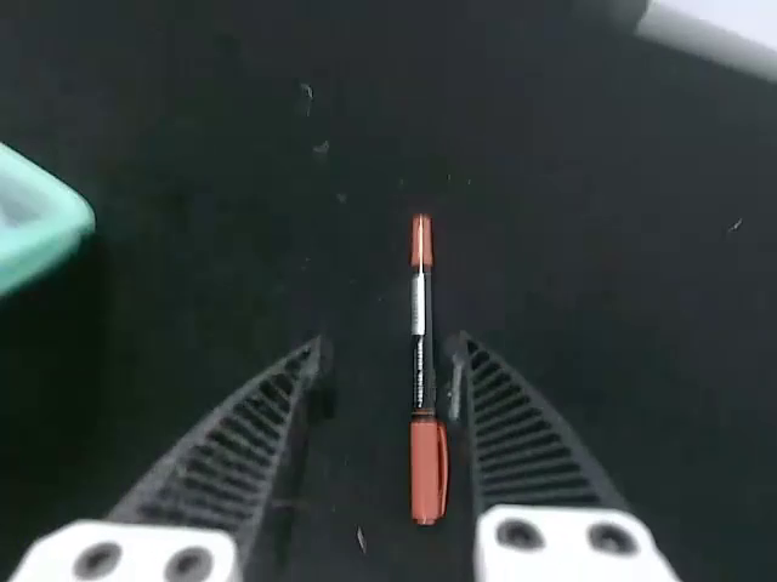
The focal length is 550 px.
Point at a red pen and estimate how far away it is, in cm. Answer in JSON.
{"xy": [420, 364], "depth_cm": 25.8}
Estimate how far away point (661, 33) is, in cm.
37.4
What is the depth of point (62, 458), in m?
0.216
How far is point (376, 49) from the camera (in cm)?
31.8
